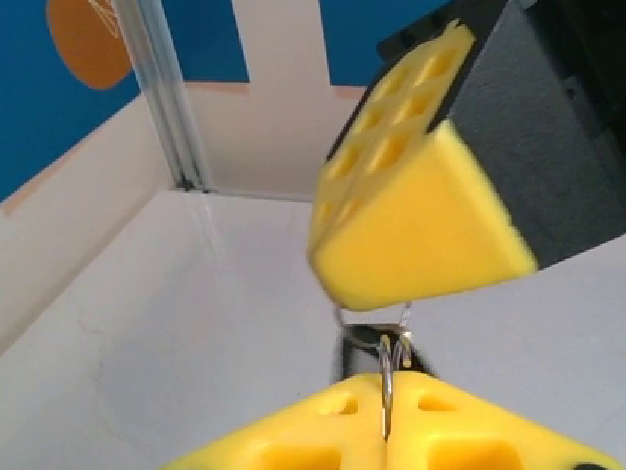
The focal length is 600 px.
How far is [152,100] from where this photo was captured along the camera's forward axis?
2.633 feet

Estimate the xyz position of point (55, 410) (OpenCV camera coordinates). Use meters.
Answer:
(-0.226, 0.153, 0.567)

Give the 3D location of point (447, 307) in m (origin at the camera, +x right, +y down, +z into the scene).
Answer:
(0.133, 0.070, 0.581)

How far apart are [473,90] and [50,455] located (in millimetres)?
530

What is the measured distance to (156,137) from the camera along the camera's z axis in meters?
0.831

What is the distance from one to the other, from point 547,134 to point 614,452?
1.345 feet

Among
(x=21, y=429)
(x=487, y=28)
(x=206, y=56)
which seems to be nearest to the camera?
(x=487, y=28)

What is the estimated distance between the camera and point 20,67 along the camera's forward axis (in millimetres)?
616

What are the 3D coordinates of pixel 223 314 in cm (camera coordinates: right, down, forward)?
(-8.9, 8.0, 62.9)

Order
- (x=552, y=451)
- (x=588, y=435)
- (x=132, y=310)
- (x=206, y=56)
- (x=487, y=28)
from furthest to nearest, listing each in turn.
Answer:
(x=206, y=56), (x=132, y=310), (x=588, y=435), (x=487, y=28), (x=552, y=451)

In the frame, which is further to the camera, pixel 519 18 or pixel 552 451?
pixel 519 18

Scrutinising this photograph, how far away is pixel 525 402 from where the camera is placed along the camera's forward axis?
48.4 centimetres

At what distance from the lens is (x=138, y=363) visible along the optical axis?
0.596m

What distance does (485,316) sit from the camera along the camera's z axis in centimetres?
56.4

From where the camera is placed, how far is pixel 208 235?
29.11 inches

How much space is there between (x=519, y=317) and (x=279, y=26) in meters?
0.429

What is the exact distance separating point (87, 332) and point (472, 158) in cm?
59.9

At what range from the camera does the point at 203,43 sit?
75.4cm

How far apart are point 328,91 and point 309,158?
108 mm

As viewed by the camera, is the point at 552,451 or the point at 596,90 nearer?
the point at 552,451

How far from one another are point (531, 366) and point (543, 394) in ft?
0.101

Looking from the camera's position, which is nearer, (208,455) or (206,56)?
(208,455)

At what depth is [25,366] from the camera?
2.012 feet
